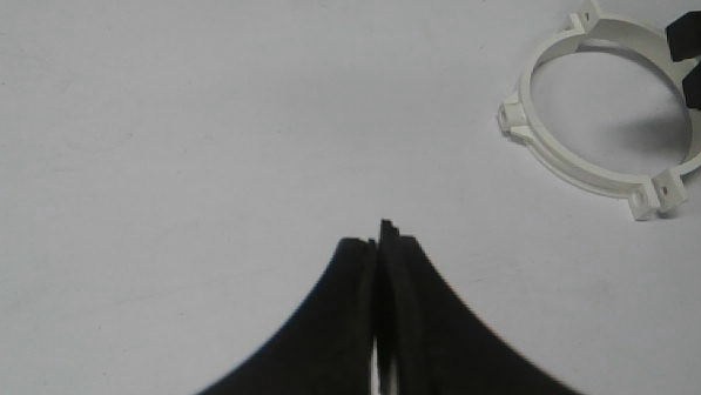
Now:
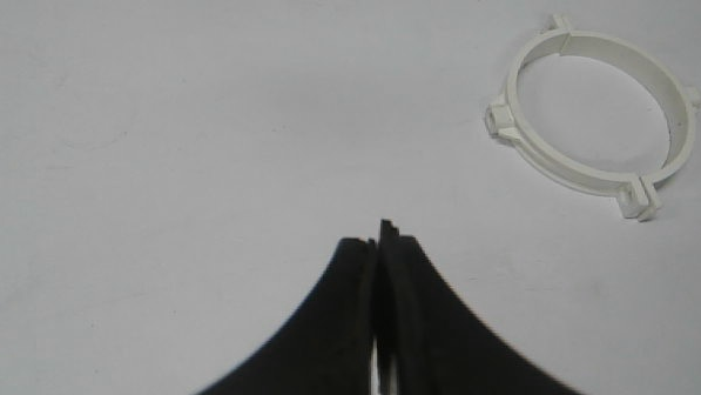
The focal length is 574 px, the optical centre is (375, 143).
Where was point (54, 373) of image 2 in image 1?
[60, 380]
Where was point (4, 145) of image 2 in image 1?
[8, 149]
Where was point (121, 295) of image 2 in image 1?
[128, 301]
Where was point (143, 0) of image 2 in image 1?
[148, 2]
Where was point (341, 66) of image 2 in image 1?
[347, 67]
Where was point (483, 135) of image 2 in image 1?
[494, 134]
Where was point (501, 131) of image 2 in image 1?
[513, 129]
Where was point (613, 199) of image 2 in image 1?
[625, 200]
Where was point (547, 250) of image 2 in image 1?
[560, 252]
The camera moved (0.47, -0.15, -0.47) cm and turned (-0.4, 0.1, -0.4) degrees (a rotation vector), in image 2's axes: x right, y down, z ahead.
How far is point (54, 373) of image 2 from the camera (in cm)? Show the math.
Same point in image 1: (60, 380)
Lens distortion: small
Corrected for the turn = (60, 380) rotated by (0.4, -0.1, 0.4) degrees = (58, 373)
Shift in x = 58 − 54 = 4 px, too small to triangulate
Depth by eye ≈ 28.4 cm
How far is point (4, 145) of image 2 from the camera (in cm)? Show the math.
Same point in image 1: (8, 149)
Lens distortion: small
Corrected for the turn = (8, 149) rotated by (0.4, -0.1, 0.4) degrees = (7, 142)
Shift in x = 7 − 4 = 3 px, too small to triangulate
Depth by eye ≈ 34.5 cm
